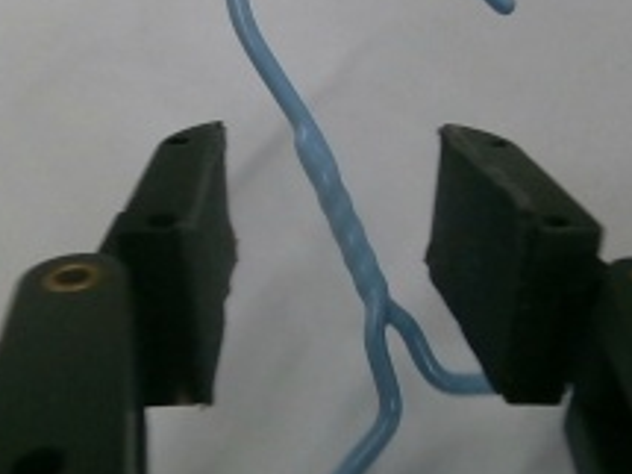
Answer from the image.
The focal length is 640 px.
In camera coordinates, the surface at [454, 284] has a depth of 4.3 inches.
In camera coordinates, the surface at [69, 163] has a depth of 6.4 inches.
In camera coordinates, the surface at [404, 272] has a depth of 6.6 inches.
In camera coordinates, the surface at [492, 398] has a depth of 6.2 inches.
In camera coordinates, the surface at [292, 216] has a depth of 6.6 inches.
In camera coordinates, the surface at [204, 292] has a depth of 3.5 inches.
